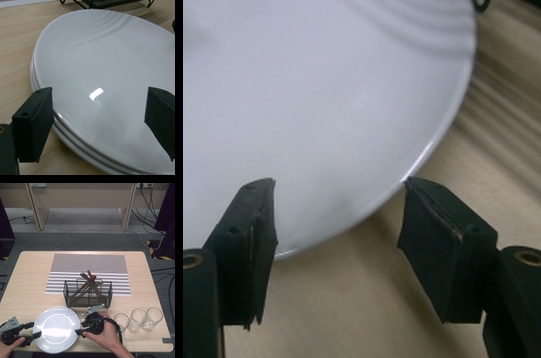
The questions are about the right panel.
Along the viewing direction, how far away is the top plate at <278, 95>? Approximately 16.6cm.
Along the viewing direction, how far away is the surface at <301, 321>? Approximately 13.3cm.
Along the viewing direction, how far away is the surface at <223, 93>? Approximately 17.7cm.
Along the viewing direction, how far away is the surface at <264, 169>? Approximately 15.0cm.
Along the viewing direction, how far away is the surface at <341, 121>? Approximately 14.0cm.
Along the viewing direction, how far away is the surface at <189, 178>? Approximately 15.9cm.
